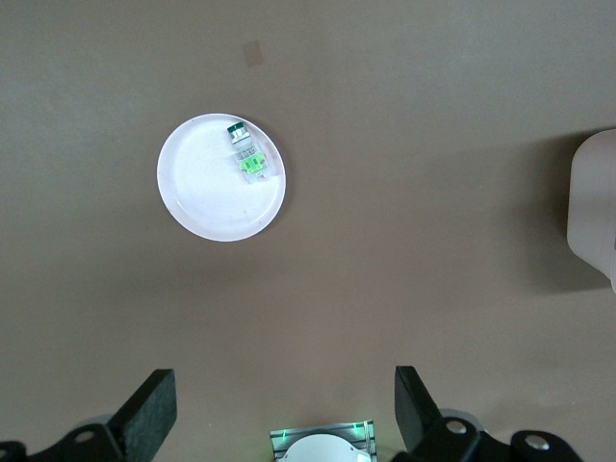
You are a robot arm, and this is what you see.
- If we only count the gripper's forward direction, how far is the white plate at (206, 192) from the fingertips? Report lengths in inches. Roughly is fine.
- 16in
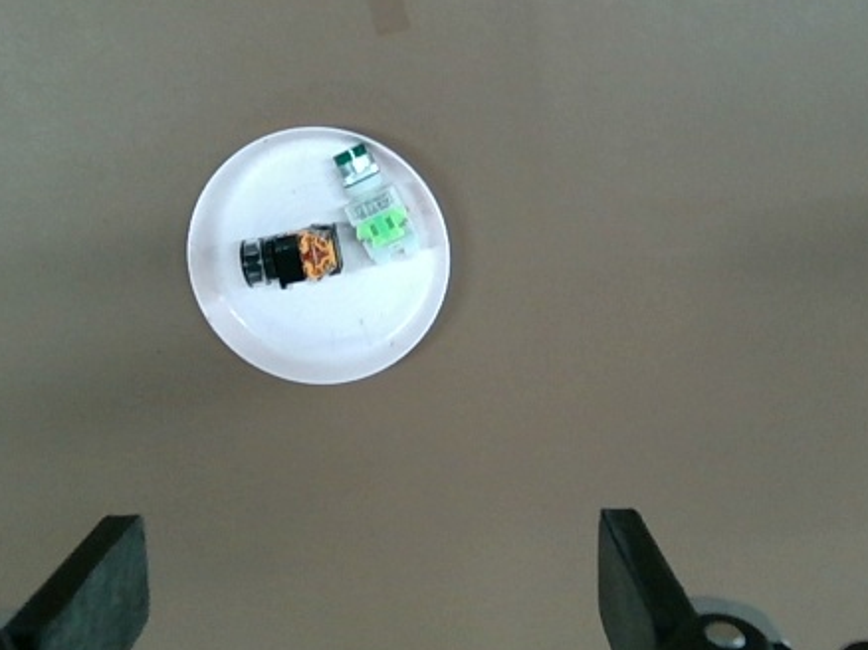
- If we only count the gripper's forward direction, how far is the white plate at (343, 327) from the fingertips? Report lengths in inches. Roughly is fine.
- 16in
